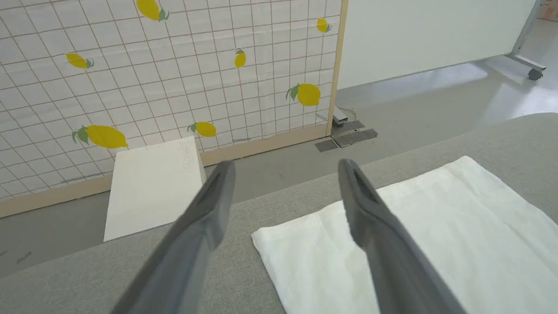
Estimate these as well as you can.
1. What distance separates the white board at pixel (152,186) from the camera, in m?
0.661 meters.
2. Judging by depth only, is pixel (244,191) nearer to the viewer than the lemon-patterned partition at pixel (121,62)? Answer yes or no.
No.
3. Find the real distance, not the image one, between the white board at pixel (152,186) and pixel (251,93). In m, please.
0.365 meters.
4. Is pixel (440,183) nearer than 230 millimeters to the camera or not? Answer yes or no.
No.
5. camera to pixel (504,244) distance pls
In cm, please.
28.8 centimeters.
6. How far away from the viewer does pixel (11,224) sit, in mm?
751 millimeters.
